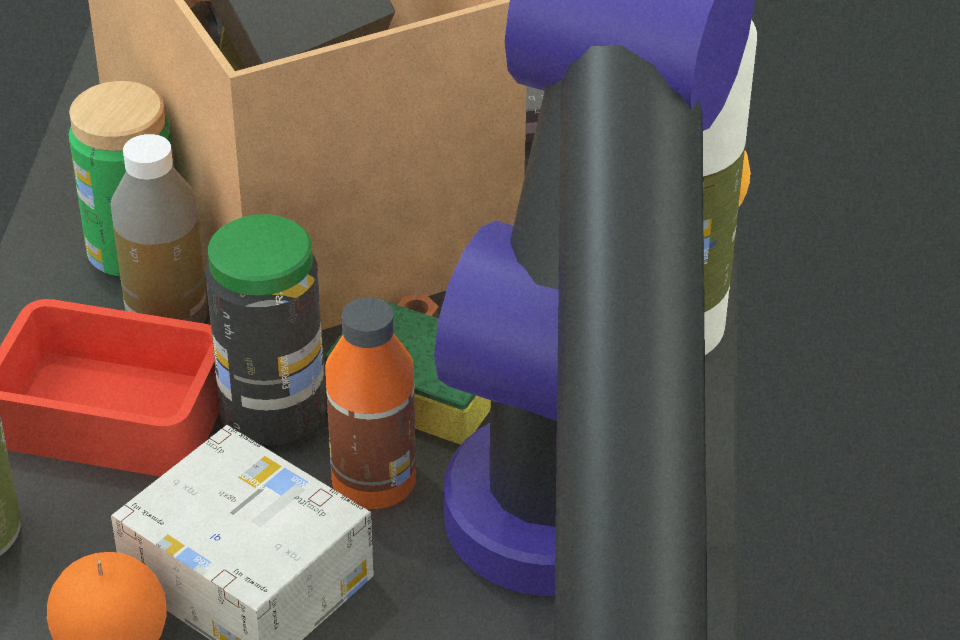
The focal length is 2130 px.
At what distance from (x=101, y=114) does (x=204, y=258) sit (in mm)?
126

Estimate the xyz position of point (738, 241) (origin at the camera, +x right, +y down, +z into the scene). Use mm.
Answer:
(324, -98, 2670)

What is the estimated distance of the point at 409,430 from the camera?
1.278 meters

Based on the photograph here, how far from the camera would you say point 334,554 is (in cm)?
121.2

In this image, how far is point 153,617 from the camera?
3.887ft

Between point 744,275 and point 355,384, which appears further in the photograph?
point 744,275

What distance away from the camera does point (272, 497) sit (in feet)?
4.042

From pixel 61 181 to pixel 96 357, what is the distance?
20.1 cm

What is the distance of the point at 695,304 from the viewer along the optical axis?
108.2 centimetres

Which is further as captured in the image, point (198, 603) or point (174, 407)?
point (174, 407)

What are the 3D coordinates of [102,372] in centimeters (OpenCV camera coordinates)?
(-24.6, 3.4, 138.9)

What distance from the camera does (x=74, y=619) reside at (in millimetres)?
1170

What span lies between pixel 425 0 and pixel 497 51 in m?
0.150

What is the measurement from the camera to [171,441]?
1302mm

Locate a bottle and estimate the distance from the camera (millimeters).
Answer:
[371, 408], 1247 millimeters

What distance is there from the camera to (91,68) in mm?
1651

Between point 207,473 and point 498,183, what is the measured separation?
0.303 m

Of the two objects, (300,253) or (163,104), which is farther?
(163,104)
